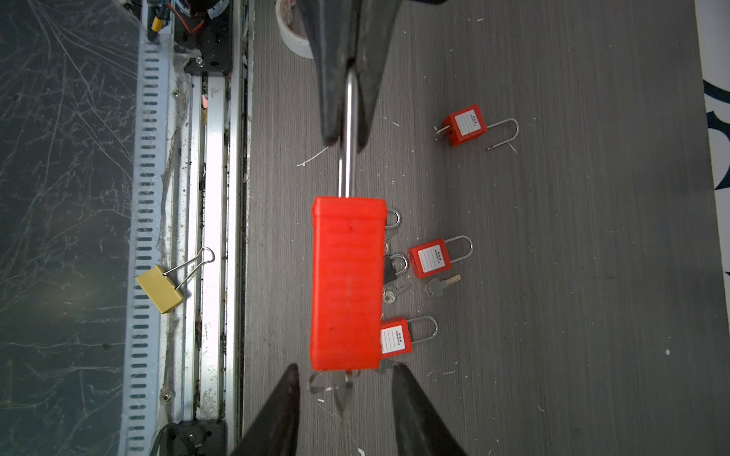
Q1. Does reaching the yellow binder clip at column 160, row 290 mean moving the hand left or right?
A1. left

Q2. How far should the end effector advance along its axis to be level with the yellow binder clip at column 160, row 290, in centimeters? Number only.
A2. 18.1

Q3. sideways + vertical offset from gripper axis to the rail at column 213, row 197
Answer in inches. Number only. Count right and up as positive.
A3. [-6.8, -1.1]

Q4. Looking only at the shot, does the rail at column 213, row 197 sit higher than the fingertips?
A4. yes

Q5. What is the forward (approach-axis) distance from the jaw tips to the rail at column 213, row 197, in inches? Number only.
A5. 10.1

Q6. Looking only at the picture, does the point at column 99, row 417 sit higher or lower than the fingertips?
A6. lower

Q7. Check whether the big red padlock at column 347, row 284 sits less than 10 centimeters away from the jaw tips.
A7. yes

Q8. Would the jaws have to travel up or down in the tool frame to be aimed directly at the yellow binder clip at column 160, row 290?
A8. down

